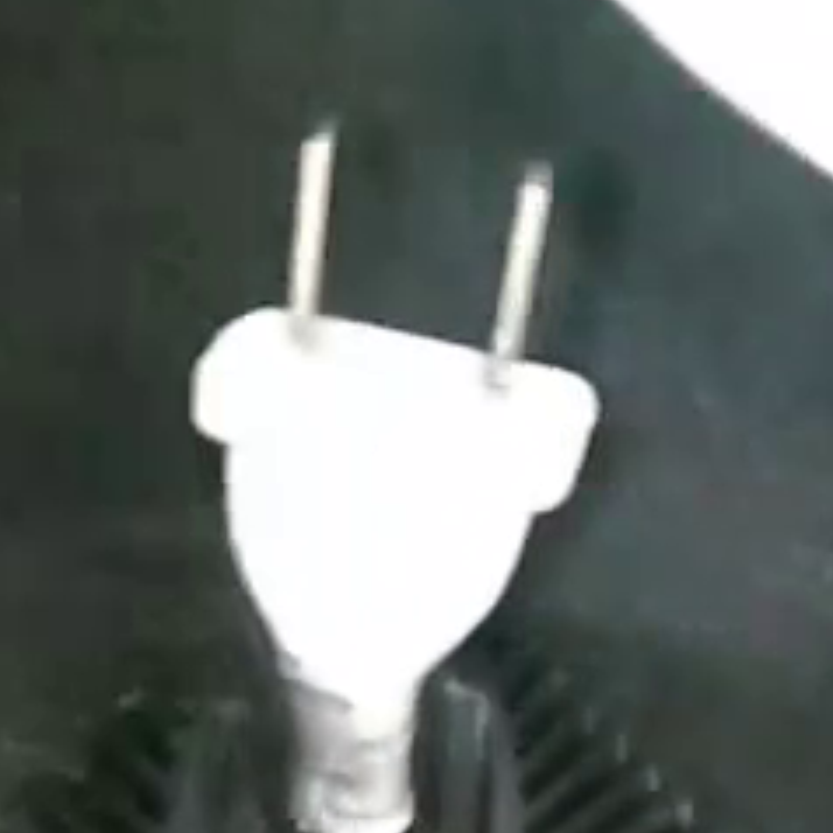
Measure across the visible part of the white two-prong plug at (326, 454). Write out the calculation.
Real size ≈ 2.4 cm
Opposite edges: (193, 390), (521, 548)
Size in the image = √((521 − 193)² + (548 − 390)²) = 364 px
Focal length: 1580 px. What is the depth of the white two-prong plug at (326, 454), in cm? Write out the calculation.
Distance = focal length × real size ÷ size in the image = 1580 × 2.4 ÷ 364 = 10.4 cm
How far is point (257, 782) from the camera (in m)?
0.12
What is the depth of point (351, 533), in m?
0.10
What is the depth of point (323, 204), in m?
0.10
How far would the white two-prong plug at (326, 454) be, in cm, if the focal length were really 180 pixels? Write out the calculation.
Distance = focal length × real size ÷ size in the image = 180 × 2.4 ÷ 364 = 1.2 cm
